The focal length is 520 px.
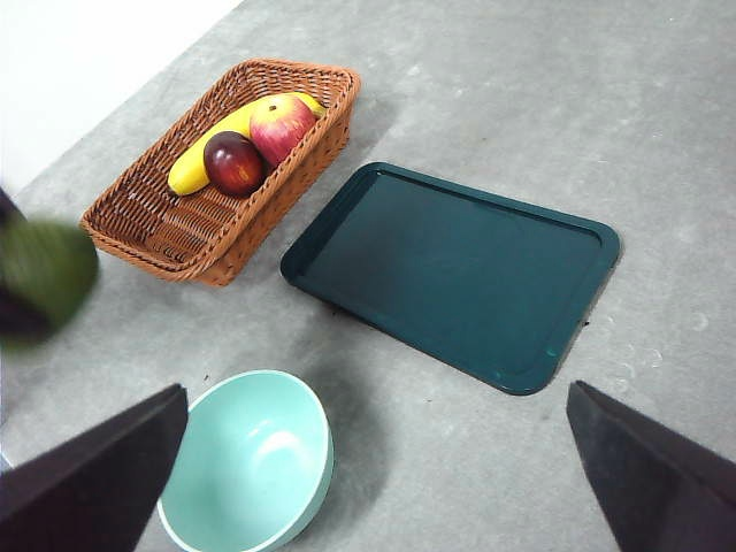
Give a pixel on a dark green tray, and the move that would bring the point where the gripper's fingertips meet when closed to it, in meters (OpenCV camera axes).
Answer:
(454, 269), offset (0.065, -0.034, 0.316)

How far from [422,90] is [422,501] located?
1.480 ft

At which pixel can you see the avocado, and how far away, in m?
(46, 269), 0.212 m

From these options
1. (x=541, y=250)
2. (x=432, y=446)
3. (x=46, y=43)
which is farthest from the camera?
(x=46, y=43)

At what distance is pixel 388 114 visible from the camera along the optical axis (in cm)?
59.7

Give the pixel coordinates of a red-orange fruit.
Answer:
(281, 125)

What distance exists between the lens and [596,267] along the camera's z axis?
399 millimetres

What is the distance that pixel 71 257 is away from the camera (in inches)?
8.75

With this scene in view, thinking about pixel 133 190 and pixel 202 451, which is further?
pixel 133 190

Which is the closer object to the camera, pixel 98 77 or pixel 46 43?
pixel 46 43

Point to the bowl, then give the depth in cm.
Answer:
[247, 459], 38.5 cm

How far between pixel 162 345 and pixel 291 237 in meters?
0.16

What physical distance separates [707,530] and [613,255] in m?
0.35

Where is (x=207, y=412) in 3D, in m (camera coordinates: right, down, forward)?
(-0.121, 0.098, 0.371)

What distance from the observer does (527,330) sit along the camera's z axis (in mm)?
388

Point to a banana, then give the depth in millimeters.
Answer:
(190, 170), 556 millimeters

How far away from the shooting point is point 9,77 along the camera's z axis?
0.68 metres

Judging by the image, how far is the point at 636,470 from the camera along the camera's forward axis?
9.4cm

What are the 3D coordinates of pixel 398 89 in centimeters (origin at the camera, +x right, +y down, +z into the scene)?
(2.5, -22.2, 62.1)

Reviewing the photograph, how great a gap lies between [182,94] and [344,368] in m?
0.54

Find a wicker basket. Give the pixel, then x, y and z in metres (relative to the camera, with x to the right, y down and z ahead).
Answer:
(161, 236), at (-0.234, -0.042, 0.565)

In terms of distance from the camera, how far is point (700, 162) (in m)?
0.44

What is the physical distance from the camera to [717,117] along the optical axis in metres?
0.46
